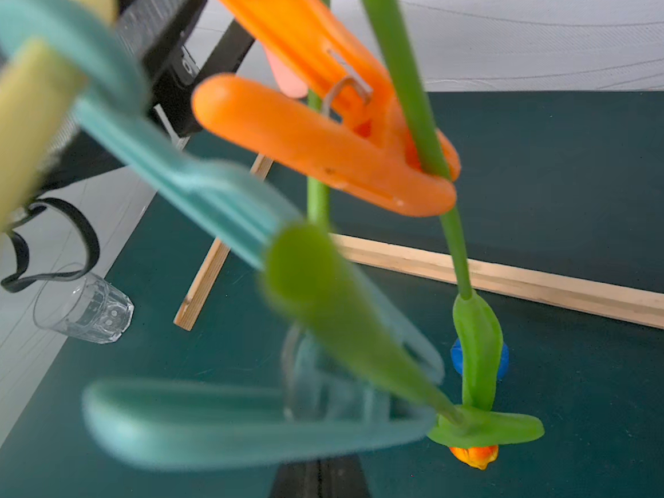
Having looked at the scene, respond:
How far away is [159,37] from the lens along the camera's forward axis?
10.3cm

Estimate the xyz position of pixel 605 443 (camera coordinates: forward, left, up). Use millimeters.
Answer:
(314, -205, -136)

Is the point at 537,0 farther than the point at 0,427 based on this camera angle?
No

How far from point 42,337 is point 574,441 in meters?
0.69

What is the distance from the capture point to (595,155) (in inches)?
16.78

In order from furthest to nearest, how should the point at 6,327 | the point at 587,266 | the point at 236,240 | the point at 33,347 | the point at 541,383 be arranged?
the point at 33,347 → the point at 6,327 → the point at 587,266 → the point at 541,383 → the point at 236,240

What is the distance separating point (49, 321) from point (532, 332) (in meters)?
0.53

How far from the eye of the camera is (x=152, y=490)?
0.41 meters

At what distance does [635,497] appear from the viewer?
0.966 ft

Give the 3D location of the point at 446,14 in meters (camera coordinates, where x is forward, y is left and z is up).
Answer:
(0.476, -0.141, 0.273)

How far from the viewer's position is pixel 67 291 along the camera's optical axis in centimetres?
46.9

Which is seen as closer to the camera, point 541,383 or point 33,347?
point 541,383

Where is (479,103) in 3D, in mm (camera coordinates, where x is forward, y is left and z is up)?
(514, -194, 181)

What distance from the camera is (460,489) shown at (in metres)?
0.33

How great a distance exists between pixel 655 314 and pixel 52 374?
27.48 inches

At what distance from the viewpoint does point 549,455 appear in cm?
32.1

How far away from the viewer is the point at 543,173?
436mm

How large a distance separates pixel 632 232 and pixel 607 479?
0.670ft

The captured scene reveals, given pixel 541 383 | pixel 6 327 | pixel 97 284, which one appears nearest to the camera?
pixel 541 383

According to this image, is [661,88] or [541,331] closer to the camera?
[541,331]

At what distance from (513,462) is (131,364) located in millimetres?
441

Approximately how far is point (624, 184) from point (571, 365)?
7.34 inches

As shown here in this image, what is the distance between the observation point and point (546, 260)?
390 mm
